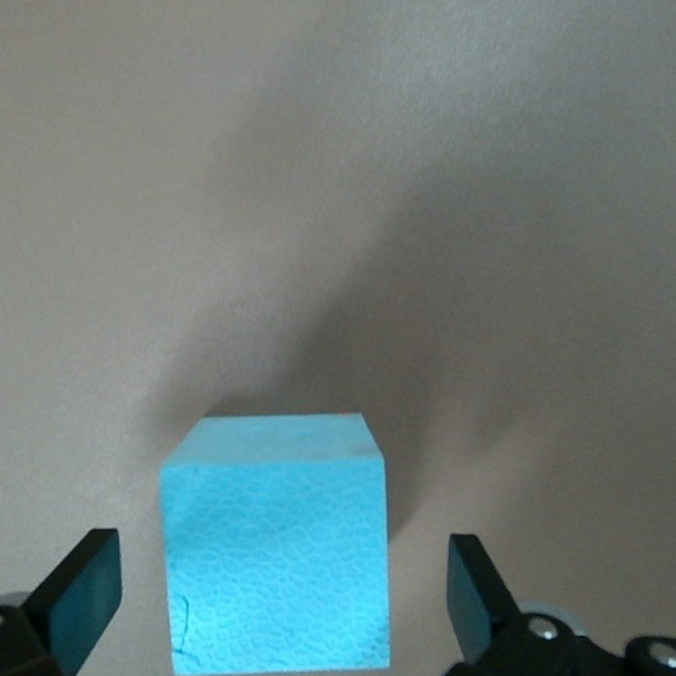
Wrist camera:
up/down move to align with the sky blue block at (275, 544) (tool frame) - up: 0.020 metres
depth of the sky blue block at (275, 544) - 0.130 metres
